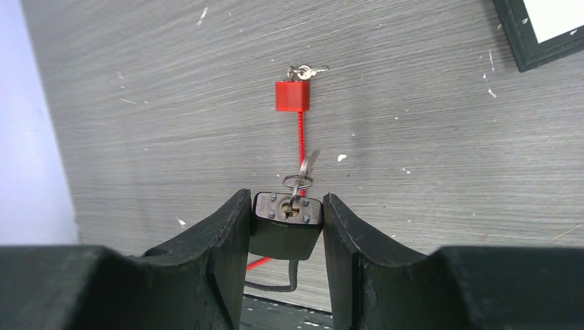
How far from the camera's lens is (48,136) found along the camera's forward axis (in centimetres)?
59.7

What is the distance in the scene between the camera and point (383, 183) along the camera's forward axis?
0.30 metres

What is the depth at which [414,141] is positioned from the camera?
0.28 m

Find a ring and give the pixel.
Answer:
(297, 182)

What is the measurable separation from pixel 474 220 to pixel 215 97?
0.31m

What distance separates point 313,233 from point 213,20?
31.6cm

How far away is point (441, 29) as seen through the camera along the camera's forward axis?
0.819 feet

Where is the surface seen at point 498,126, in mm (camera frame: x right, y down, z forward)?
(170, -33, 245)

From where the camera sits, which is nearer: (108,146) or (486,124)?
(486,124)

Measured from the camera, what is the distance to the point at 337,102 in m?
0.30

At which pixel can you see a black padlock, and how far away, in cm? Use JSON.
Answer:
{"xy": [287, 227], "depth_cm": 13.7}

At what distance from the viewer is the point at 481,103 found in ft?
0.81

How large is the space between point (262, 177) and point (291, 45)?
0.16 meters

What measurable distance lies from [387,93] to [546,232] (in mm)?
178

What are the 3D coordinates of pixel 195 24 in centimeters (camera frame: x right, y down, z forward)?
(-12.3, -17.7, 36.8)

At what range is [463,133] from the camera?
25.8 cm

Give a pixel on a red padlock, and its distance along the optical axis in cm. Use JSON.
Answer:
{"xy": [293, 95], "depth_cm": 30.5}

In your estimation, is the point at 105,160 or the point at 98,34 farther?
the point at 105,160

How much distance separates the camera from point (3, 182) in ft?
1.90

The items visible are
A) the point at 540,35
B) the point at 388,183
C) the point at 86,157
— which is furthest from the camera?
the point at 86,157
